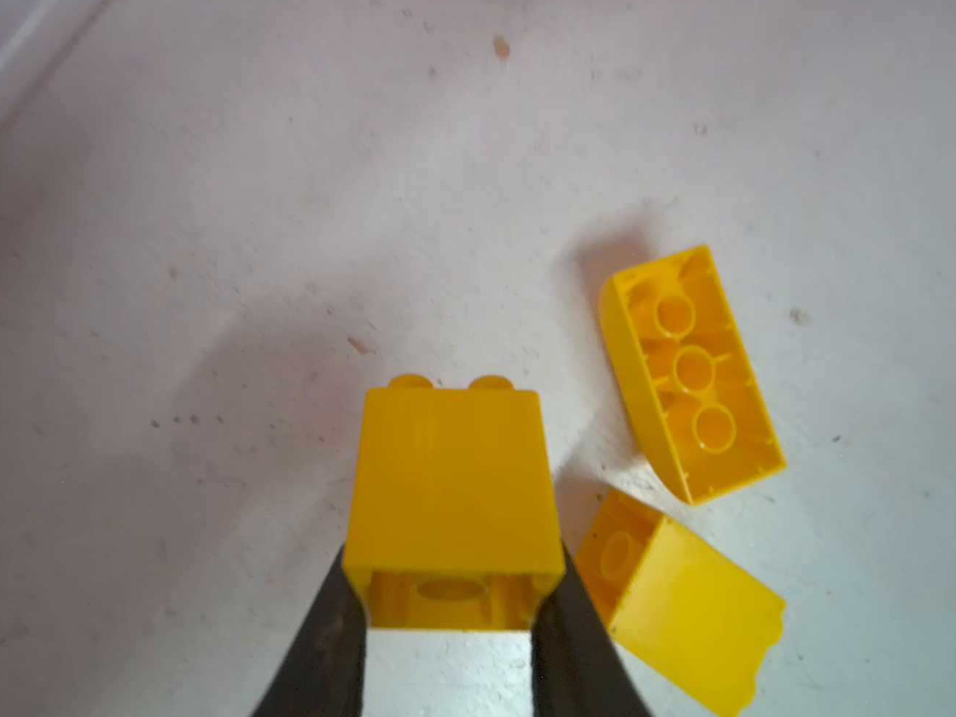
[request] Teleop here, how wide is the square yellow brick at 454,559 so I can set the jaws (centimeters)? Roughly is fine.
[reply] 3
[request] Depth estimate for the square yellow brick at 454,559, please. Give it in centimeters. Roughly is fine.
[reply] 7
